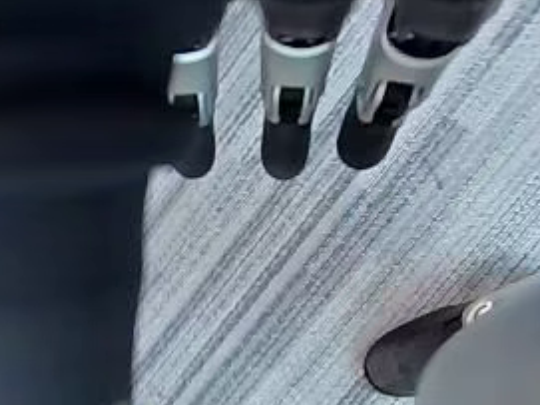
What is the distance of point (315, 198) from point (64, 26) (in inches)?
22.83

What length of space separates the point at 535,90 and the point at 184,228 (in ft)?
1.167

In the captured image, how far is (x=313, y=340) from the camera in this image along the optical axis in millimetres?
577

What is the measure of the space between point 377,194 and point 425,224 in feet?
0.177

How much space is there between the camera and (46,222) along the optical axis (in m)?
0.043

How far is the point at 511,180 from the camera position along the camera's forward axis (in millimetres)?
581

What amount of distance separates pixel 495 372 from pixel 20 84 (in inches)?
4.35

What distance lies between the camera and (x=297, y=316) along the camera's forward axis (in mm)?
588

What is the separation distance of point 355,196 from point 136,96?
569mm

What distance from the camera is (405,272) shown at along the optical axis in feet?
1.890

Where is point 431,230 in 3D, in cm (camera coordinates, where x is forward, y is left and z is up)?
(58.3, -14.8, -2.8)

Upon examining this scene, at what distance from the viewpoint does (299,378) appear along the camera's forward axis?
568 mm

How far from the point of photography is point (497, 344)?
12.9cm

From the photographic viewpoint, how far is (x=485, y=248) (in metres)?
0.566

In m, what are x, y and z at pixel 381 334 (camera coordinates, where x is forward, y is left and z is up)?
(0.563, -0.103, -0.123)

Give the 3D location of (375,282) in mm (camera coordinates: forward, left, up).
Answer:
(580, -99, -77)

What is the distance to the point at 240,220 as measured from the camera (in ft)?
2.089

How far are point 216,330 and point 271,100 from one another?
17.61 inches
